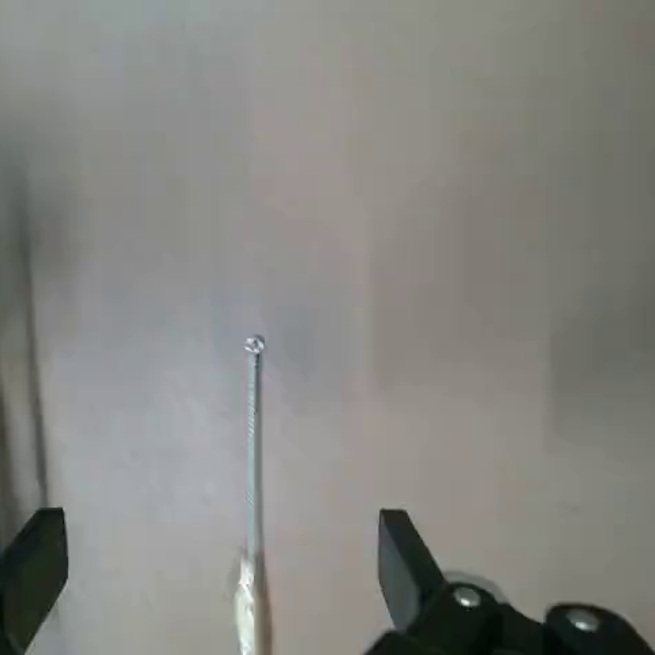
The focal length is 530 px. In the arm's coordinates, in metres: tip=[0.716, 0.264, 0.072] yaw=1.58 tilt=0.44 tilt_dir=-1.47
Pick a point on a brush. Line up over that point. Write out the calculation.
Brush: at (251, 452)
Spot straight below the gripper: (308, 436)
Offset right in the picture ≈ -0.026 m
Offset up in the picture ≈ -0.012 m
Picture right, in the arm's axes = (cos(yaw), sin(yaw)) = (cos(1.58), sin(1.58)) = (-0.009, 1.000)
Picture up, in the arm's axes = (-sin(yaw), cos(yaw)) = (-1.000, -0.009)
Move = offset right × picture right + offset up × picture up = -0.026 × (-0.009, 1.000) + (-0.012) × (-1.000, -0.009) = (0.012, -0.026) m
Goal = tip + move = (0.716, 0.264) + (0.012, -0.026) = (0.728, 0.238) m
Distance to move = √(0.012² + (-0.026)²) = 0.029 m
Lined up to begin with (within 0.02 m)? 0.029 ≥ 0.02, so no
